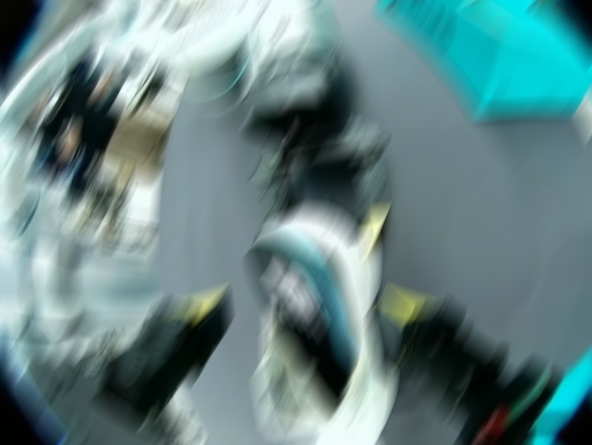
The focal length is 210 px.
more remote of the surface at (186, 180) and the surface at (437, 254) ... The surface at (186, 180).
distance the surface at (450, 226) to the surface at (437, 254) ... 3 centimeters.
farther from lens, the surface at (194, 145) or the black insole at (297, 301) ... The surface at (194, 145).
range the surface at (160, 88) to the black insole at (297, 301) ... 482 centimeters.
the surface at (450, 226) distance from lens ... 17 centimeters.
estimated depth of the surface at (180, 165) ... 42 centimeters.
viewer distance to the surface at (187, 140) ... 43 centimeters.
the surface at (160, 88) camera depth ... 294 centimeters.
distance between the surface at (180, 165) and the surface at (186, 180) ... 6 centimeters.
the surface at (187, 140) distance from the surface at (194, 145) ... 5 centimeters.
